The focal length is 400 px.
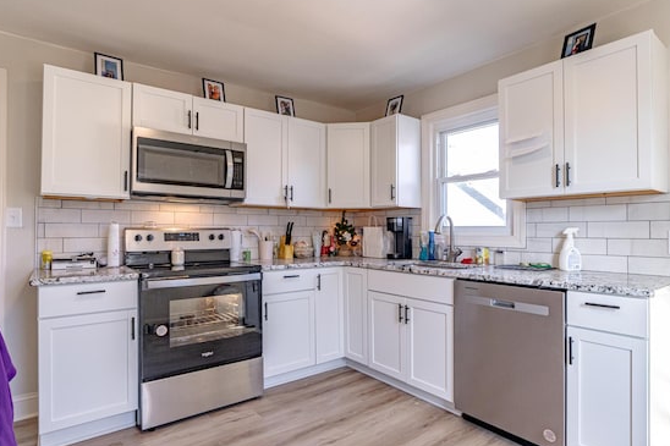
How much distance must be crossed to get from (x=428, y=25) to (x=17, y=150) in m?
2.68

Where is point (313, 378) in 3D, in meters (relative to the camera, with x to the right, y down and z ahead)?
(-0.17, 1.20, 3.09)

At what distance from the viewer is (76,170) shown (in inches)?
96.2

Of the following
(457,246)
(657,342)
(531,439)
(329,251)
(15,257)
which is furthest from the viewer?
(329,251)

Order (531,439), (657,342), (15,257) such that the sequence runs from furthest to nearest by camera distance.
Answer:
(15,257)
(531,439)
(657,342)

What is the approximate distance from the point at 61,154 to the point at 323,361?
227 cm

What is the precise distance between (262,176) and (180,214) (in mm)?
691

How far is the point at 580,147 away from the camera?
7.09 ft

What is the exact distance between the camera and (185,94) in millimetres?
2825

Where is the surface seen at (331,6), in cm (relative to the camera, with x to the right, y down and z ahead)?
(-2, -120, 221)

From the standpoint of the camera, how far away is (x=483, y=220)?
120 inches

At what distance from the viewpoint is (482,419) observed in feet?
7.39

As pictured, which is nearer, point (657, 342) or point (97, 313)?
point (657, 342)

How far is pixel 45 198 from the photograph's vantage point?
8.56 ft

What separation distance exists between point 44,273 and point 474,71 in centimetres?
322

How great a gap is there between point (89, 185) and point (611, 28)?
325cm

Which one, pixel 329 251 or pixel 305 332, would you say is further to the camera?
pixel 329 251

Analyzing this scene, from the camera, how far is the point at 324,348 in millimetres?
3143

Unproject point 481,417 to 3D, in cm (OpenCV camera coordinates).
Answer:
(82, 110, 225)

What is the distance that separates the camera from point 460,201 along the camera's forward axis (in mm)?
3233

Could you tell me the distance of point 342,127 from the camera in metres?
3.59

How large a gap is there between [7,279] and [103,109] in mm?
1210

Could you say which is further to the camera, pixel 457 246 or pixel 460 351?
pixel 457 246
